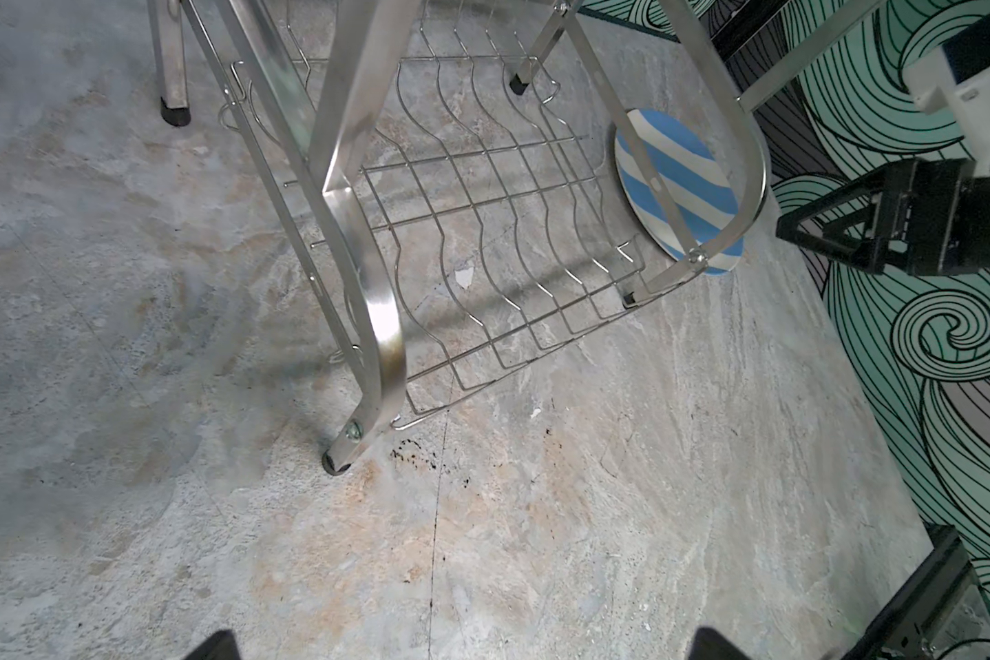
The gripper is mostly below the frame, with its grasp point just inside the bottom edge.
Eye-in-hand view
How far ahead, along the approach direction, is the dish rack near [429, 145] from the gripper fingers? 362 mm more.
Work out how much the end effector should move sideways and vertically to point at the dish rack. It needs 24 mm to the left and 79 mm up.
